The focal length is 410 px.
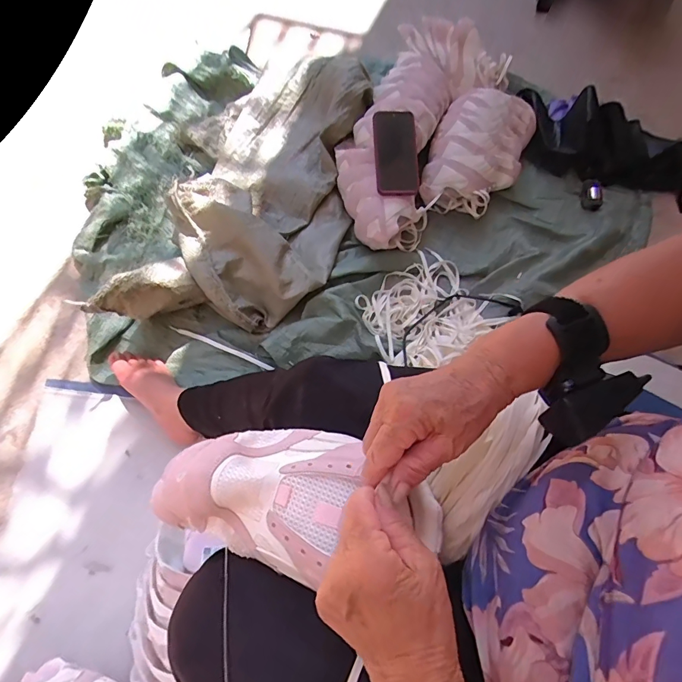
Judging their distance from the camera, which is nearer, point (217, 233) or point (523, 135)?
point (217, 233)

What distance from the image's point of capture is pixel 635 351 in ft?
1.017

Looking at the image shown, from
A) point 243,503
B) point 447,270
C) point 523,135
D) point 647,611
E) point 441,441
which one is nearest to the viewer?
point 647,611

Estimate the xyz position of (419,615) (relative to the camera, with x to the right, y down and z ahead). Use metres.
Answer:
(0.043, 0.149, 0.225)

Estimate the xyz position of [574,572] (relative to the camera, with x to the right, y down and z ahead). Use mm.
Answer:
(150, 149, 266)

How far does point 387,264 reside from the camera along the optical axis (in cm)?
87.1

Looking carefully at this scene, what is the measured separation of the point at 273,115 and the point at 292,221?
254 mm

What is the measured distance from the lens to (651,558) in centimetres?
20.6

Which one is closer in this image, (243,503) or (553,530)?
(553,530)

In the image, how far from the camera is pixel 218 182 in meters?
0.773

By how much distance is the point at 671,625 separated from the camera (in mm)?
186

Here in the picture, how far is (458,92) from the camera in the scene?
3.232 feet

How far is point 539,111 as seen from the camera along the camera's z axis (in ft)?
3.472

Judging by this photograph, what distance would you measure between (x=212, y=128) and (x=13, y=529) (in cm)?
87.6

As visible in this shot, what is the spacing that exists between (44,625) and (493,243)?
1.062 m

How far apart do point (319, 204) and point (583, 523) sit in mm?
760

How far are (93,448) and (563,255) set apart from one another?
1.007 metres

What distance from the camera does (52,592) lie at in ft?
2.054

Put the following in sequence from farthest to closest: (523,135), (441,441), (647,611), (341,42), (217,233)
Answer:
(341,42)
(523,135)
(217,233)
(441,441)
(647,611)

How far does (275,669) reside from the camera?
11.95 inches

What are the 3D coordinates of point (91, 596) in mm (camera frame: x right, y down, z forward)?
(-379, 387, 626)

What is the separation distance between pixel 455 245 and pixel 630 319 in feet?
2.167
